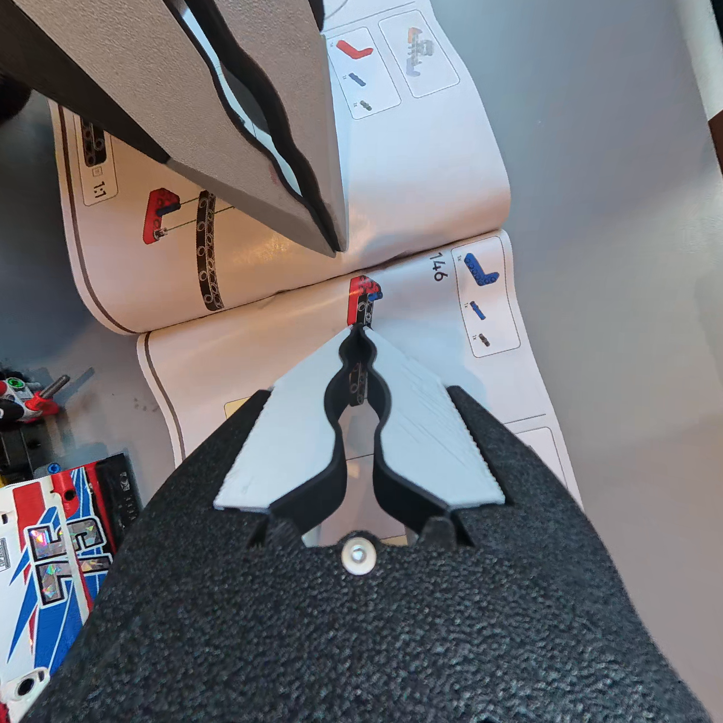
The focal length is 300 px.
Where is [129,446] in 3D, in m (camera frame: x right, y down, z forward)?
(-0.128, 0.047, 0.167)

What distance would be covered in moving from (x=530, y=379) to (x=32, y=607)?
23.5cm

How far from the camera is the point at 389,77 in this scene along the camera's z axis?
0.462 ft

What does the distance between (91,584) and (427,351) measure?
193mm

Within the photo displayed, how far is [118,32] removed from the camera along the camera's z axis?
0.069 m

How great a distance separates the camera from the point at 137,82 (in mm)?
74

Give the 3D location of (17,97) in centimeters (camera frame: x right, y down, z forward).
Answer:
(-20.2, -15.4, 17.8)

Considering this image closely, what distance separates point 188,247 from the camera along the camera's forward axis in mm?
139

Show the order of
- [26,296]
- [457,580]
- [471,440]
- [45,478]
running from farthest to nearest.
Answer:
1. [26,296]
2. [45,478]
3. [471,440]
4. [457,580]

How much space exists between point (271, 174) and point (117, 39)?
4.1 cm

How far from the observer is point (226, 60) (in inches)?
3.40

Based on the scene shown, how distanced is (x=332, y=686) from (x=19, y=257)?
26.3cm

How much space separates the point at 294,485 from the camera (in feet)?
0.220

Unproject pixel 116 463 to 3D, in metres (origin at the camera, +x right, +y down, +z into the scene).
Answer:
(-0.129, 0.054, 0.160)

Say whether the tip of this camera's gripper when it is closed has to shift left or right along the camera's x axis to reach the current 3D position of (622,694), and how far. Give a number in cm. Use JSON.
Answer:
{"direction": "right", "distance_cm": 3.3}

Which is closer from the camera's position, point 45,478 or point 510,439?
point 510,439

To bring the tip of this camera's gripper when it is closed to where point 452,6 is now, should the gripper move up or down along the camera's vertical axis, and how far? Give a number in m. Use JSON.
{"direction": "up", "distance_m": 0.169}

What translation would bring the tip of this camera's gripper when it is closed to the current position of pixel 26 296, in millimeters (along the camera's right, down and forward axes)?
(-195, -24, 24)

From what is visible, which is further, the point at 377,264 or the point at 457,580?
the point at 377,264

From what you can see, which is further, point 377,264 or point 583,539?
point 377,264

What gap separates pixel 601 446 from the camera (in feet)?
0.466

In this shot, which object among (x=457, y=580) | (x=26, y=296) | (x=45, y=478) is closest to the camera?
(x=457, y=580)

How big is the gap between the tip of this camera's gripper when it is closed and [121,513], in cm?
15.4

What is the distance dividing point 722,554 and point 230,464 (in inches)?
8.32

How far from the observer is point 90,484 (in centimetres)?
15.5

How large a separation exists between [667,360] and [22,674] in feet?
0.987

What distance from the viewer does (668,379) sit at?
0.460ft
